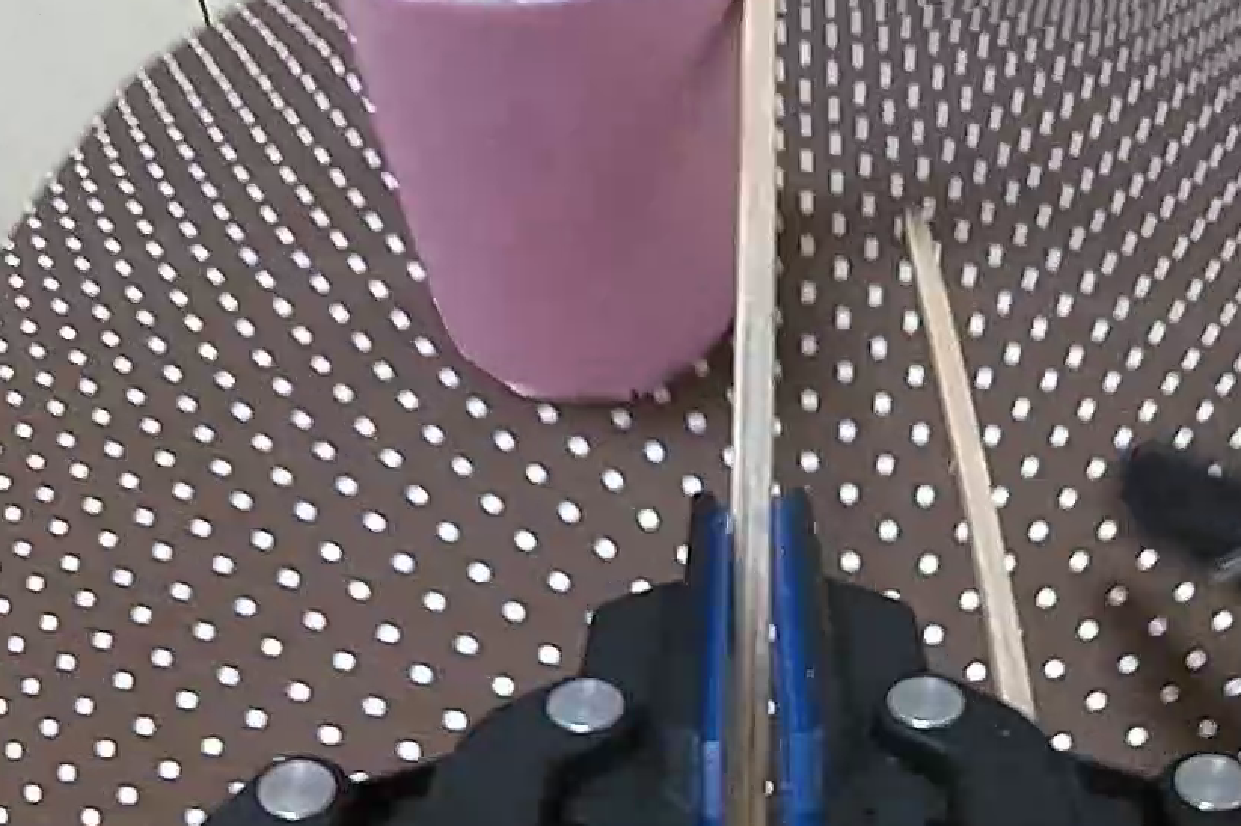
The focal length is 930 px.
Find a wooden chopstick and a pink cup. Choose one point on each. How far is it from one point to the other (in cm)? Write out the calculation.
Wooden chopstick: at (1003, 630), depth ≈ 18.6 cm
Pink cup: at (560, 125), depth ≈ 15.7 cm
Offset across the image ≈ 13.5 cm
Depth offset = 18.6 - 15.7 = 2.9 cm
Distance = √(offset across the image² + depth offset²) = √(13.5² + 2.9²) = 13.8 cm
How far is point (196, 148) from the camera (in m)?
0.28
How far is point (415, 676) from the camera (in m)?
0.18
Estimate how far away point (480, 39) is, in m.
0.14
